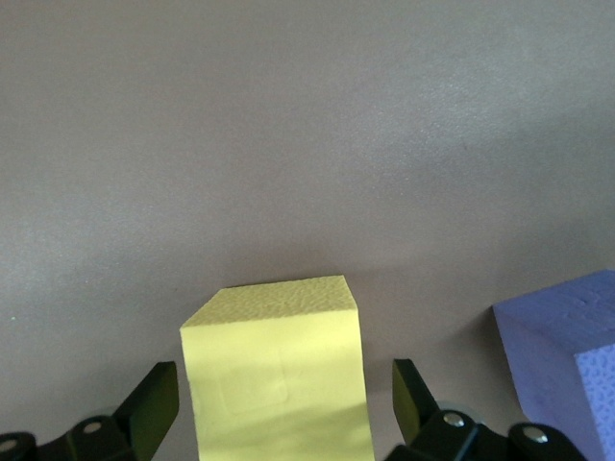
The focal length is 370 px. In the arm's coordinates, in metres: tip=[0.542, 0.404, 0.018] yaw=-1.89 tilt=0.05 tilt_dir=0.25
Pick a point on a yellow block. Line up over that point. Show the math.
Yellow block: at (277, 370)
Going straight down, the gripper lands at: (285, 367)
Error right in the image ≈ 0.002 m
Error up in the image ≈ 0.017 m
Image right, in the arm's axes = (cos(yaw), sin(yaw)) = (cos(-1.89), sin(-1.89)) = (-0.314, -0.949)
Image up, in the arm's axes = (-sin(yaw), cos(yaw)) = (0.949, -0.314)
Move = error right × image right + error up × image up = 0.002 × (-0.314, -0.949) + 0.017 × (0.949, -0.314) = (0.016, -0.007) m
Target = tip + move = (0.542, 0.404) + (0.016, -0.007) = (0.558, 0.397) m
Length of the move = √(0.016² + (-0.007)²) = 0.017 m
Lined up already (within 0.02 m)? 0.017 < 0.02, so yes
